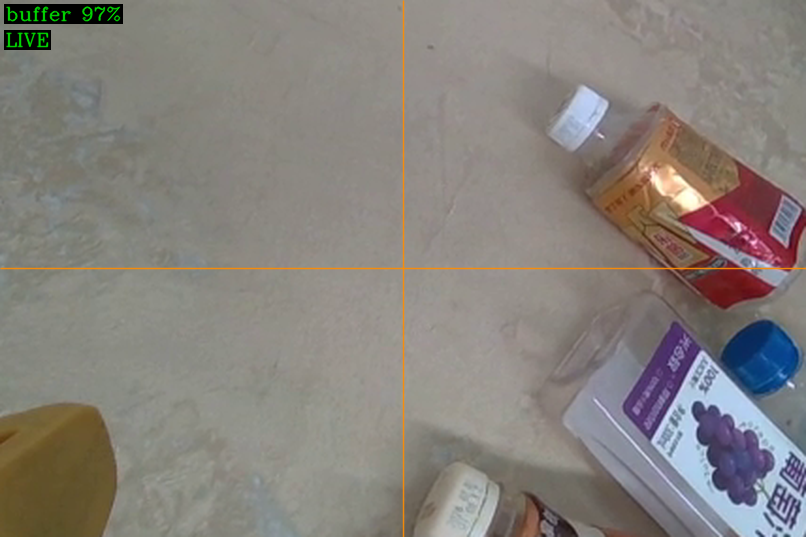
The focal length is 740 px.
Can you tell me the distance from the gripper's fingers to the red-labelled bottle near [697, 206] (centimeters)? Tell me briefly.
About 26.1cm from the red-labelled bottle near [697, 206].
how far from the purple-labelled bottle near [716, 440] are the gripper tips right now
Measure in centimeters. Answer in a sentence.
Distance is 23.9cm.
